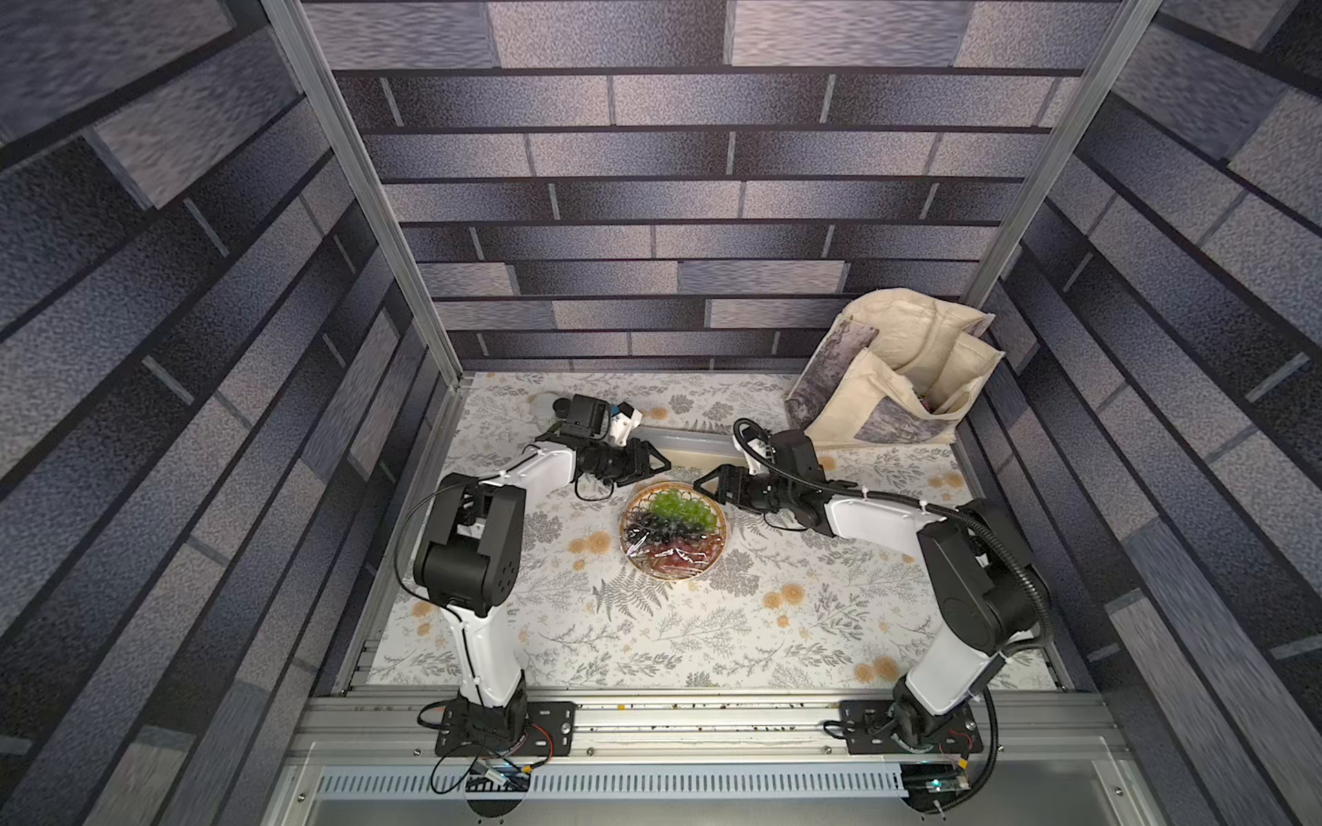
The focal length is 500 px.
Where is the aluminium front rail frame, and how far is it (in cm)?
(1057, 732), 89.8 cm
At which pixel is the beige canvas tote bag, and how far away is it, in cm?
(896, 367), 109.1 cm
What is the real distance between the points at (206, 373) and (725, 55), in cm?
83.7
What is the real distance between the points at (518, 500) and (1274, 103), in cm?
93.5
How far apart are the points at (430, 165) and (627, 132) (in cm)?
35.5
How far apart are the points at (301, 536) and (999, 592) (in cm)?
92.0
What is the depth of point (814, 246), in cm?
102.6
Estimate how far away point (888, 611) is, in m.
0.87
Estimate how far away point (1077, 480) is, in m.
0.83
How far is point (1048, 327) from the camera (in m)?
0.89
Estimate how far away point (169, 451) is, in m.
0.55
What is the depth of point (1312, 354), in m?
0.52
